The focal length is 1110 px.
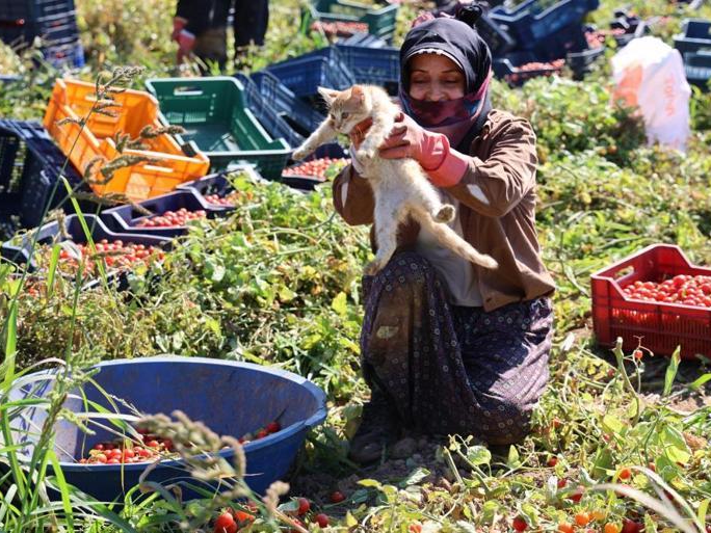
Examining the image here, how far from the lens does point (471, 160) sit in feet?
8.93

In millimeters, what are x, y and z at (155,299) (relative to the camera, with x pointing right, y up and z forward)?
(-651, -108, 3609)

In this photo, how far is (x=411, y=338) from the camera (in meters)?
3.08

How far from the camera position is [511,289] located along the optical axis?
3118 mm

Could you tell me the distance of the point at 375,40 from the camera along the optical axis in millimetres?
7690

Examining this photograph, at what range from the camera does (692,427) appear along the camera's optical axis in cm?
303

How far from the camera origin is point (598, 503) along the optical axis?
2.49 m

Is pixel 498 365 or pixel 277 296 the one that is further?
pixel 277 296

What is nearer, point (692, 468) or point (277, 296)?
point (692, 468)

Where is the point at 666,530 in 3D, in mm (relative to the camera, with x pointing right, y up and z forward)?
(696, -591, 2462)

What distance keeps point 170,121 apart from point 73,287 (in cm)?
244

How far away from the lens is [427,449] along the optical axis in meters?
3.07

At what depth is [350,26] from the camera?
29.4ft

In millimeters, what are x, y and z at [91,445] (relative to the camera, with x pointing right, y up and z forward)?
(-712, -483, 3000)

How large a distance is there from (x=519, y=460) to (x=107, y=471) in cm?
114

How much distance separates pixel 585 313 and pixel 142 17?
16.9 ft

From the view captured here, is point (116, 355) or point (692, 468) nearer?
point (692, 468)

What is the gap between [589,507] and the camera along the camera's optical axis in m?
2.49

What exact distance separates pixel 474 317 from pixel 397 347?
0.24 metres

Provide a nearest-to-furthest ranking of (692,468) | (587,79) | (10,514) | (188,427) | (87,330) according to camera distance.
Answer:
(188,427) → (10,514) → (692,468) → (87,330) → (587,79)

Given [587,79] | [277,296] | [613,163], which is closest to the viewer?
[277,296]

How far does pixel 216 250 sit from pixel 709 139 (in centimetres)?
376

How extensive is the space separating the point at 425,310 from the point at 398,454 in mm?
410
